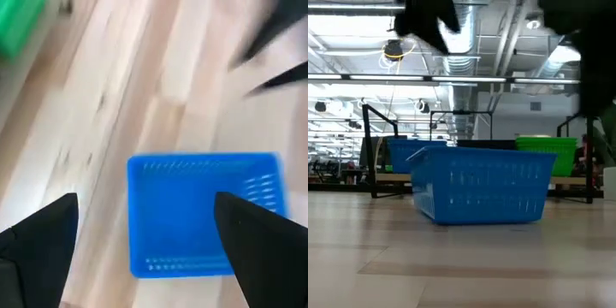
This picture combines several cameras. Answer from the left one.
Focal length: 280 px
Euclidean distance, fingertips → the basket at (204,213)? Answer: Roughly 23.7 cm.
